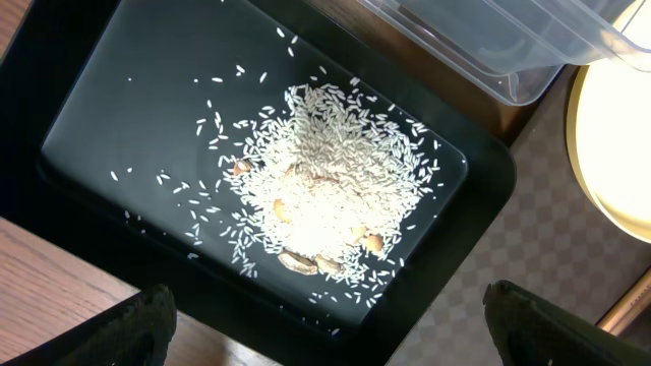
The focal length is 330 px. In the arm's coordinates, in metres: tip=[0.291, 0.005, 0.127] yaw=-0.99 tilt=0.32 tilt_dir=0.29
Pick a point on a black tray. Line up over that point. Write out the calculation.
Black tray: at (64, 212)
Spot straight below the gripper: (309, 204)
Error right in the picture ≈ -0.153 m
Error up in the picture ≈ -0.003 m
Picture right, in the arm's axes = (cos(yaw), sin(yaw)) = (cos(-0.99), sin(-0.99)) = (0.549, -0.836)
Picture up, in the arm's axes = (-sin(yaw), cos(yaw)) = (0.836, 0.549)
Move = error right · picture right + error up · picture up = -0.153 · (0.549, -0.836) + (-0.003) · (0.836, 0.549) = (-0.087, 0.126) m
Goal = tip + move = (0.291, 0.005) + (-0.087, 0.126) = (0.204, 0.131) m
Distance to move = √((-0.087)² + 0.126²) = 0.153 m
Lined up to begin with (within 0.02 m)? 0.153 ≥ 0.02, so no
